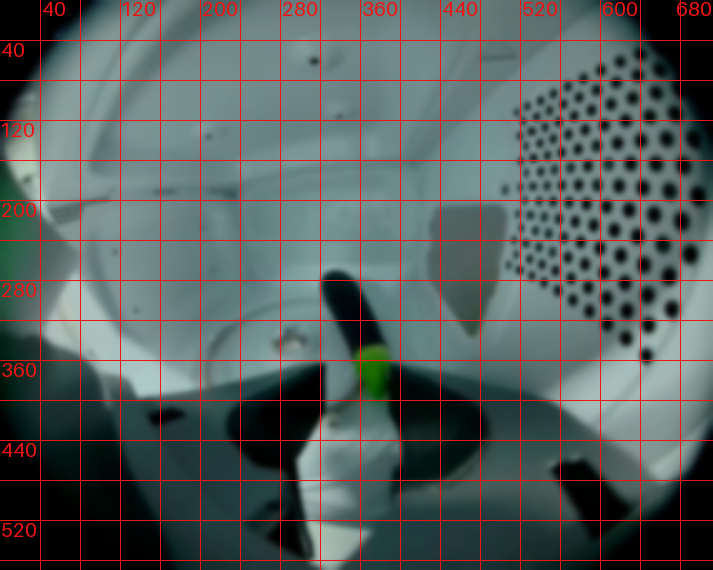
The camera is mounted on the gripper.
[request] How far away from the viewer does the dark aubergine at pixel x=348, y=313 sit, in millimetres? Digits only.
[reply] 138
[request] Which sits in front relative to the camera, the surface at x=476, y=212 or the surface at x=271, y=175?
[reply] surface at x=476, y=212
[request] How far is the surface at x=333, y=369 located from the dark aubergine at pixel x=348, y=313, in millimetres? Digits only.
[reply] 46
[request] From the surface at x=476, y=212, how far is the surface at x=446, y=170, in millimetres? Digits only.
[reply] 60
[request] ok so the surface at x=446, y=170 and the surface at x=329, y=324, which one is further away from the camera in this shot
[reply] surface at x=329, y=324
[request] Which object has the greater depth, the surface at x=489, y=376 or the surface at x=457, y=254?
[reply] surface at x=457, y=254
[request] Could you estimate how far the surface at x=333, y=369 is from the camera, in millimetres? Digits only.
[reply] 122
